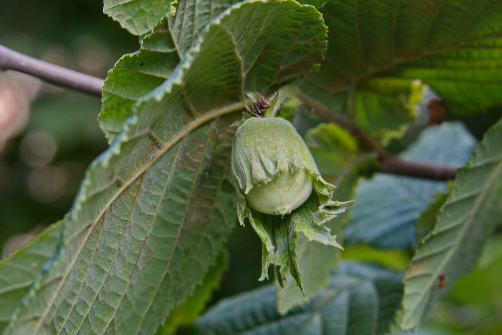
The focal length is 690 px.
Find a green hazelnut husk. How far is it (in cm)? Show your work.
Pixel: (280, 192)
Opposite edges: (258, 117), (301, 289)
Span in the image = sqrt((301 - 258)**2 + (289 - 117)**2) = 177 px
True span ~ 4.0 cm
Depth = focal length * true span / span in the image = 690 * 4.0 / 177 = 15.6 cm
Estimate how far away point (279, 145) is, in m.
0.155
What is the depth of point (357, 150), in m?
0.217
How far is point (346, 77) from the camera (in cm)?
20.2
